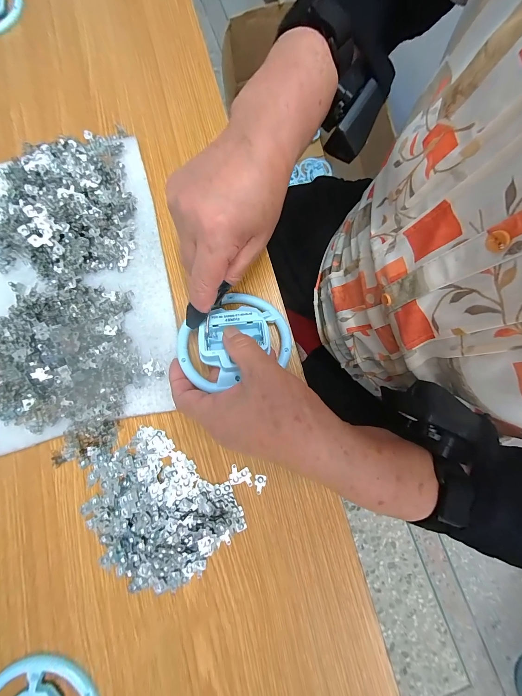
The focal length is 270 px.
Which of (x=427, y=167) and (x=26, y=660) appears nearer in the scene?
(x=427, y=167)

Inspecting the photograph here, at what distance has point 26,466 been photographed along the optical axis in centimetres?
24.8

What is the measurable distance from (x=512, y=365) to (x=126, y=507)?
316 millimetres

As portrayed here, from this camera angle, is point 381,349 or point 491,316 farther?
point 381,349

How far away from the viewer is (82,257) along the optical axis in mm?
267

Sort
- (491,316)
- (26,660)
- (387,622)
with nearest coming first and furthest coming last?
(491,316) → (26,660) → (387,622)

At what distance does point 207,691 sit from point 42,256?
0.407 meters

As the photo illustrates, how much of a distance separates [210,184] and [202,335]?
114 millimetres

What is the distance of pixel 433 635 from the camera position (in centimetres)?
95.6

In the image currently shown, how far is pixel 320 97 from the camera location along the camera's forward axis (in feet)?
0.658

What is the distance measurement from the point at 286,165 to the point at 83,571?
14.67 inches

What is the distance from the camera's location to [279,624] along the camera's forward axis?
22.8 cm

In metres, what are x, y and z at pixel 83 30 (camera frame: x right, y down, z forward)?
(-0.234, -0.419, 0.354)

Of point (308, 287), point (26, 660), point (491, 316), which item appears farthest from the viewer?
point (308, 287)

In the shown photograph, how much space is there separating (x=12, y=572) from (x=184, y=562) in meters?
0.155

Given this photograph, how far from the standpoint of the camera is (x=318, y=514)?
0.240m

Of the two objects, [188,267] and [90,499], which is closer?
[188,267]

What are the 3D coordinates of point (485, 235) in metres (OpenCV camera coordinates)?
(0.142, -0.072, 0.170)

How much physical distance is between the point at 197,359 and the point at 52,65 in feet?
1.454

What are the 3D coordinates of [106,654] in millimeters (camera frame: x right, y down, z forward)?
(-126, 250, 218)

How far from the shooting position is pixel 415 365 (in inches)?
9.70

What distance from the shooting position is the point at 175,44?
351mm

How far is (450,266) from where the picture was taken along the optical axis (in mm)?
192
